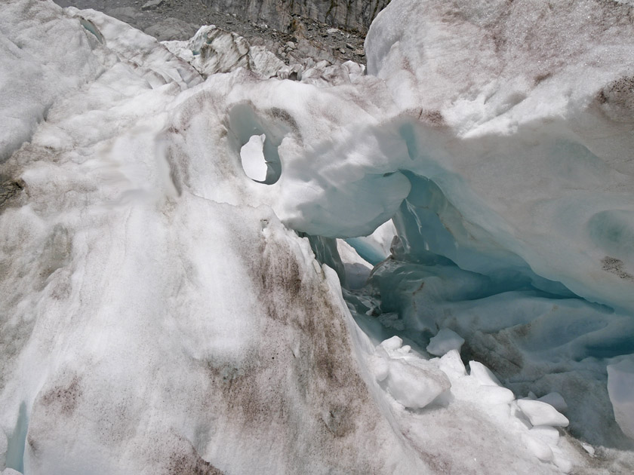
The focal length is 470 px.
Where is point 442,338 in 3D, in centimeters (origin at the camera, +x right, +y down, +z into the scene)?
(69, 55, 258)

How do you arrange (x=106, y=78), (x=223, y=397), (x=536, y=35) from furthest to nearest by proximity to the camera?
(x=106, y=78) → (x=536, y=35) → (x=223, y=397)

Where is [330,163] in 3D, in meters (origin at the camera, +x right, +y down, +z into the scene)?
(0.07, -0.36, 2.29)

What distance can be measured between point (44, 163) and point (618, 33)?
7.95ft

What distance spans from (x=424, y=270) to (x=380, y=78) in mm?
1327

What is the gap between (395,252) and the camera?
3633mm

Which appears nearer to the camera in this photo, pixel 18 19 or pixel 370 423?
pixel 370 423

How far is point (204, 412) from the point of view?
1578mm

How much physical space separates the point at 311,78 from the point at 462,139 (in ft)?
4.15

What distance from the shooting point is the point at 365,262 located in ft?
15.2

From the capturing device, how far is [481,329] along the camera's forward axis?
2.60m

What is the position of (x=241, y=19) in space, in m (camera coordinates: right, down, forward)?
(-2.43, -6.98, 15.02)

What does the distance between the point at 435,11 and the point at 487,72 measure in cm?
46

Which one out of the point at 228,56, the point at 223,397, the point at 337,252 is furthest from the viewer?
the point at 228,56

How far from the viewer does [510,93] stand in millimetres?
1861

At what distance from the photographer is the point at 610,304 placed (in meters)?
2.27

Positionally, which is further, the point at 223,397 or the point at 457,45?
the point at 457,45

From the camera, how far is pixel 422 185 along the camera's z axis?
8.93 feet

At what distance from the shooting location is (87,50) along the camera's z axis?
292 centimetres

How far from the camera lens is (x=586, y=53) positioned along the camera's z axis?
1.74 m

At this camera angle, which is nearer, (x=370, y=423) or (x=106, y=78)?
(x=370, y=423)

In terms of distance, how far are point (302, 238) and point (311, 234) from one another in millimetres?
517

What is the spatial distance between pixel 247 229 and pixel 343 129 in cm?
67
